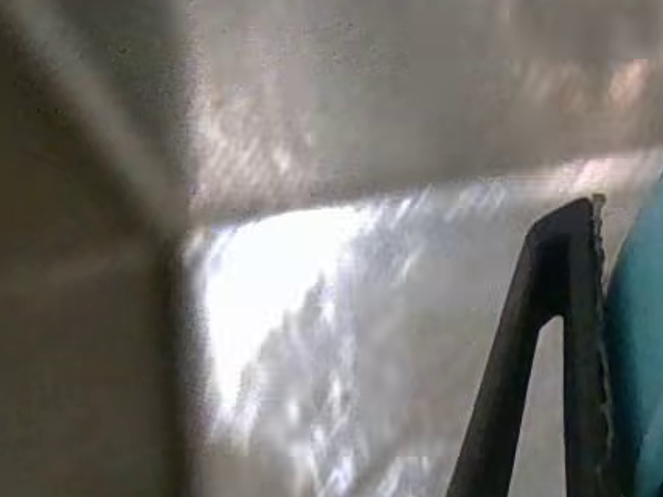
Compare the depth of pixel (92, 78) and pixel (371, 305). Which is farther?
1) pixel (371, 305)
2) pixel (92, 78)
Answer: 1)
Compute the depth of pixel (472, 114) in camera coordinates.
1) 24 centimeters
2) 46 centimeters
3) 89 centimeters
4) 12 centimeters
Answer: 2)
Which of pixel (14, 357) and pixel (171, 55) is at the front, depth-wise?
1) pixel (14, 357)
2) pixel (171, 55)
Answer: 1)
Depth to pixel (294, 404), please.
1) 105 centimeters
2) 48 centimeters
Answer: 2)
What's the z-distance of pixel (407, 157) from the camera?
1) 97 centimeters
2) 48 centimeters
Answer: 2)
